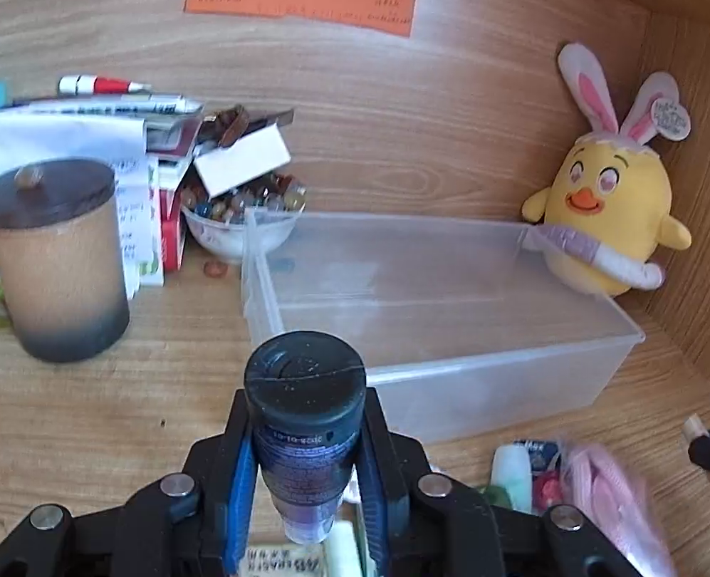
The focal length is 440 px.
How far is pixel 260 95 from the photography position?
0.37 metres

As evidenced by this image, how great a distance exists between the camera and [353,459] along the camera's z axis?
0.10 metres

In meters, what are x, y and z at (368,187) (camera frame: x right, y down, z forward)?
(0.015, -0.106, 0.453)

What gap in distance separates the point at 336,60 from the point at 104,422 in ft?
1.16

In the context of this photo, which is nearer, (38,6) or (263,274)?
(263,274)

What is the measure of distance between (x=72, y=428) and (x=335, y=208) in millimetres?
331

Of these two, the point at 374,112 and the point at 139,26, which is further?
the point at 374,112

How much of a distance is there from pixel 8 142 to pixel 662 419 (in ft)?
1.79

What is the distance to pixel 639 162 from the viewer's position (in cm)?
37.2

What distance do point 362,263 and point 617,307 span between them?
20.5 centimetres

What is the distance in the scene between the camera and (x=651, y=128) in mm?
384

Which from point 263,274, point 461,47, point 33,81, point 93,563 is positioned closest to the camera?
point 93,563

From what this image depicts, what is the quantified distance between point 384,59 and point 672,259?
392 millimetres

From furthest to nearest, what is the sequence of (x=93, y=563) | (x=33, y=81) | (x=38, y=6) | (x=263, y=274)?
1. (x=33, y=81)
2. (x=38, y=6)
3. (x=263, y=274)
4. (x=93, y=563)

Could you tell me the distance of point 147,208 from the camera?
0.963 feet

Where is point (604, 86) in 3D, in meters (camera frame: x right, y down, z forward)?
(0.287, -0.225, 0.399)

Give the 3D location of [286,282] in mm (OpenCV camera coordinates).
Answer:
(-53, -5, 339)

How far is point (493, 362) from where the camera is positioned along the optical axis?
0.700 feet

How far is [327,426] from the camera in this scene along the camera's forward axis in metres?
0.08

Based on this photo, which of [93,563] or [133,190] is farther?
[133,190]

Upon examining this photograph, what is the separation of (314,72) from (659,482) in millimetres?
453

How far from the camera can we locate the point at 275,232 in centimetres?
30.9

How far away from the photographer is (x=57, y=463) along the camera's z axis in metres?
0.18
